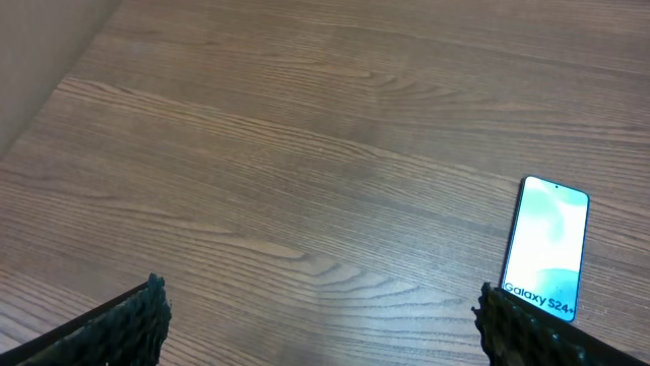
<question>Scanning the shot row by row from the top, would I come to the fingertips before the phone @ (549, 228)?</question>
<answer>No</answer>
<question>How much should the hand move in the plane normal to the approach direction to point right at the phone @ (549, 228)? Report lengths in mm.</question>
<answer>Right: 259 mm and down: 140 mm</answer>
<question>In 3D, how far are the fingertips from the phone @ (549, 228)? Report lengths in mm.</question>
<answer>Around 384 mm</answer>
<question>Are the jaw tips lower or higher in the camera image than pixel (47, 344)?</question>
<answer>Higher</answer>
